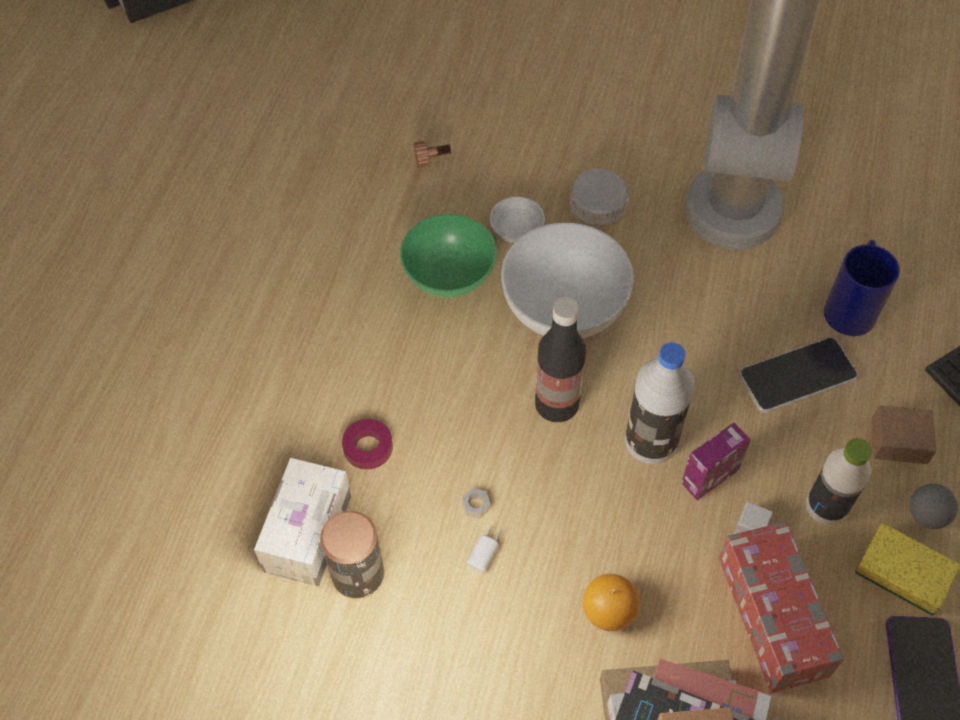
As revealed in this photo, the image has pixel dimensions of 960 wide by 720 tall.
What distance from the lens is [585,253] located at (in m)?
1.73

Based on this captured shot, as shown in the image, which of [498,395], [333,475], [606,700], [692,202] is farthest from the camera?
[692,202]

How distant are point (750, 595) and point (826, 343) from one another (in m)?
0.42

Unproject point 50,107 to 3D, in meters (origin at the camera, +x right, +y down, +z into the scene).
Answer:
(-0.677, -0.398, 1.924)

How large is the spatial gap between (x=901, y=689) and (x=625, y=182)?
79.4 centimetres

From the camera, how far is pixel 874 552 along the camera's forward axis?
4.902ft

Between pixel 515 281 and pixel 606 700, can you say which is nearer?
pixel 606 700

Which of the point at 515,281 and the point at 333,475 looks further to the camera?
the point at 515,281

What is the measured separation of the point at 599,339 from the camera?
1.69 meters

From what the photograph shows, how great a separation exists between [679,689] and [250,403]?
68.3 centimetres

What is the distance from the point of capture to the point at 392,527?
1548mm

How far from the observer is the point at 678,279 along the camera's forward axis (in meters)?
1.74

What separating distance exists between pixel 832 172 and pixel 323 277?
30.70 inches

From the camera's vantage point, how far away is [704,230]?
1.76m

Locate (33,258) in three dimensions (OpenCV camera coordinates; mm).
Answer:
(-648, -147, 1771)

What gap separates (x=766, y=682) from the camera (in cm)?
144.0

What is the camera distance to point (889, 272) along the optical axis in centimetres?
164.0
